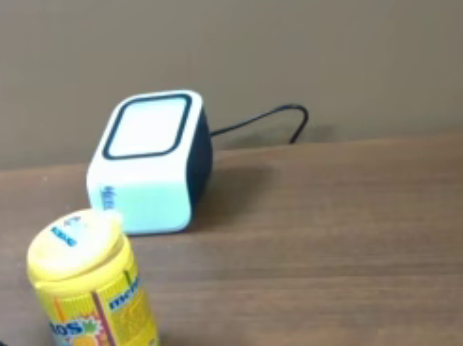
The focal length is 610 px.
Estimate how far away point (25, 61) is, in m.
0.664
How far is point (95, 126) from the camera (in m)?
0.691
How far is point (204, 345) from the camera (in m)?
0.384
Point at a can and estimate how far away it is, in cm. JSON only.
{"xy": [81, 266], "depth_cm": 32.6}
